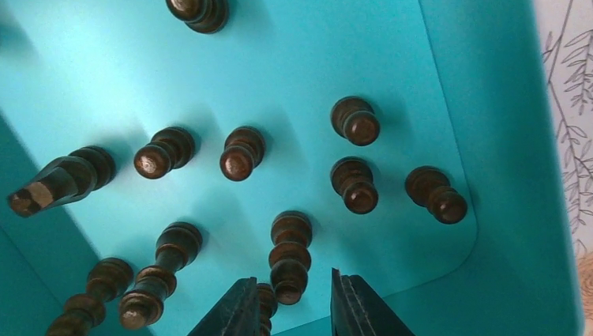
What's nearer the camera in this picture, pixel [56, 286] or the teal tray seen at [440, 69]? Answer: the teal tray seen at [440, 69]
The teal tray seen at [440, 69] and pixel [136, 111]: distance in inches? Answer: 4.4 inches
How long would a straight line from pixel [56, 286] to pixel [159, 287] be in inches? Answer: 3.0 inches
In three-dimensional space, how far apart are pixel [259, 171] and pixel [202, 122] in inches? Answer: 1.1 inches
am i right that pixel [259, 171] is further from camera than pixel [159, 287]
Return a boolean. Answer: true
